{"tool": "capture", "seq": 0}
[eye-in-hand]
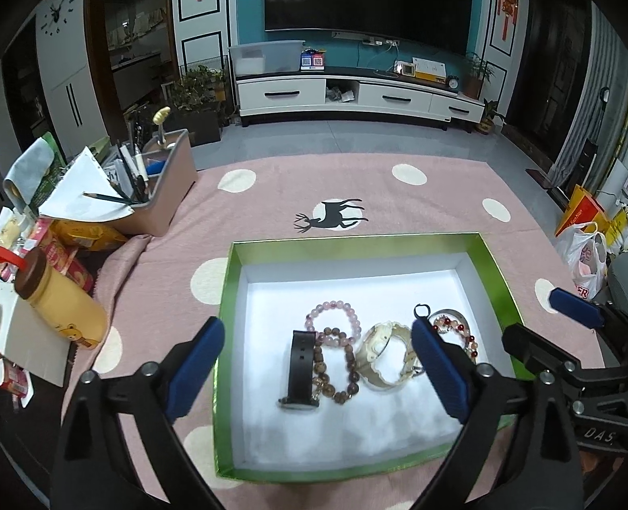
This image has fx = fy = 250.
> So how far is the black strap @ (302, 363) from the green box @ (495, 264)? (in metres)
0.219 meters.
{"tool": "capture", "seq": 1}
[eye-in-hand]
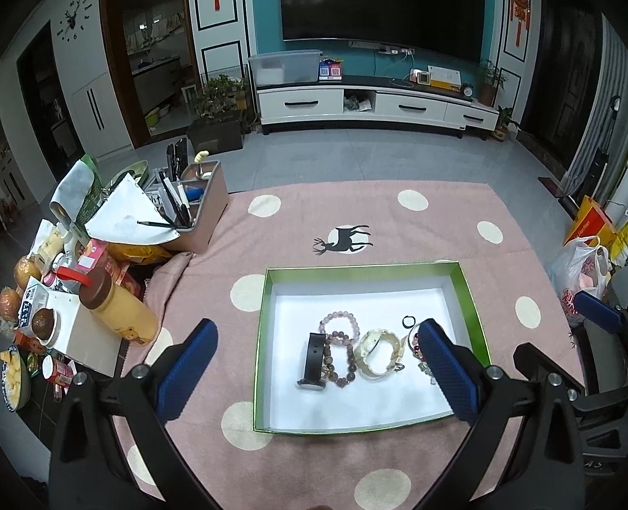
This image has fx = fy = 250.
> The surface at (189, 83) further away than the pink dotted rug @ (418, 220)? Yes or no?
Yes.
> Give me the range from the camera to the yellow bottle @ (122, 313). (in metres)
0.265 meters.
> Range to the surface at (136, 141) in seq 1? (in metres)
1.840 meters.
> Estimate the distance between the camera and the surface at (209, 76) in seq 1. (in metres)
1.462 meters.
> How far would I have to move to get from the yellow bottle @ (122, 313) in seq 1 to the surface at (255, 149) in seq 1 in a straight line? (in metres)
1.528 meters.
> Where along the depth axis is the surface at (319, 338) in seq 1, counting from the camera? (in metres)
0.283 meters.
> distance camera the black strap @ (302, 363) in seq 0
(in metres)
0.177 meters.
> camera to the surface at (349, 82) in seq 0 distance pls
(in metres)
1.464 meters.
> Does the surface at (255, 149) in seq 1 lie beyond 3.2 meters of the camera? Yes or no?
No.
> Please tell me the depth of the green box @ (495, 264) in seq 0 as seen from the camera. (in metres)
0.215 meters.
